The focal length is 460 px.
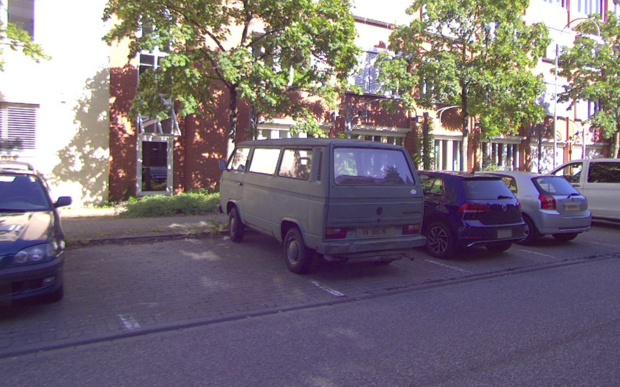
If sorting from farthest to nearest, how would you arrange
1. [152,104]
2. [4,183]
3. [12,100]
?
1. [12,100]
2. [152,104]
3. [4,183]

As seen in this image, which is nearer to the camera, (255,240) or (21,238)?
(21,238)

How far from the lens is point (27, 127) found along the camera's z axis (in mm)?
14472

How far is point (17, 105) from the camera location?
1668cm

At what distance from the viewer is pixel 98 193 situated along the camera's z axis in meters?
15.6

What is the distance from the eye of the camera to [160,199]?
39.0 feet

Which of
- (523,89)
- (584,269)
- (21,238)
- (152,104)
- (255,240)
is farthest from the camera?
(523,89)

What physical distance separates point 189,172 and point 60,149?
439cm

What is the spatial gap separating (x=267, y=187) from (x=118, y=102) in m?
11.4

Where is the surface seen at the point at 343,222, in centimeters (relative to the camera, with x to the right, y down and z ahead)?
(44, 37, 622)

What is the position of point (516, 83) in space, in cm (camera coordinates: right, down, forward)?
(709, -365, 1597)

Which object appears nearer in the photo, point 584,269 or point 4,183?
point 4,183

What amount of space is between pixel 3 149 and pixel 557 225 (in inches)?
608

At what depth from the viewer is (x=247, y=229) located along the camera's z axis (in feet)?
32.1

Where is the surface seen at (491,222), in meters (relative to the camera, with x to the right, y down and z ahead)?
(3.02, 0.45, 7.87)

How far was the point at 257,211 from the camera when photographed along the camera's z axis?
7.63m

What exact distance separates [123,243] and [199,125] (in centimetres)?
987

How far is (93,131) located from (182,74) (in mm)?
4336

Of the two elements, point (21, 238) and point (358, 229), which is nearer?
point (21, 238)

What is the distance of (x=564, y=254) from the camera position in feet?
28.4

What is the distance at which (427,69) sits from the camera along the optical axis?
17456 millimetres

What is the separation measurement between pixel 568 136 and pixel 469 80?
1791 cm

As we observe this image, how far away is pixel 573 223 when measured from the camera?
31.6 ft
